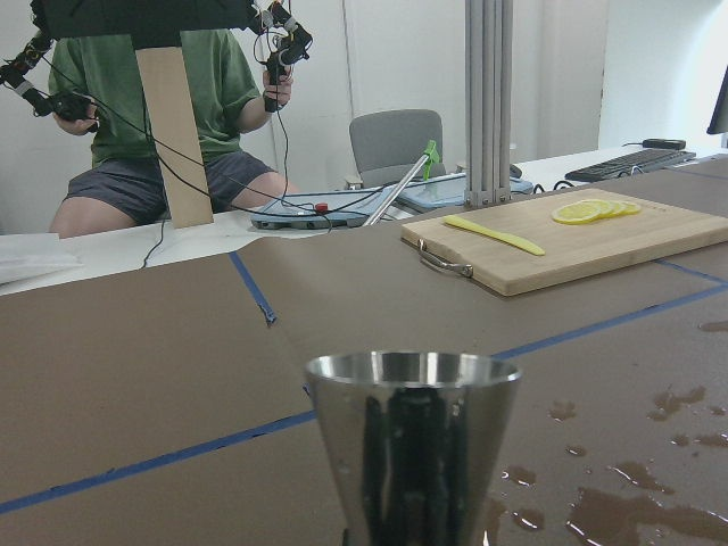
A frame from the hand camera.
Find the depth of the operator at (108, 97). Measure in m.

1.42 m.

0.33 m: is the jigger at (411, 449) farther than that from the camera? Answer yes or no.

No.

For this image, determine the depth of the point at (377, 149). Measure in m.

2.42 m.

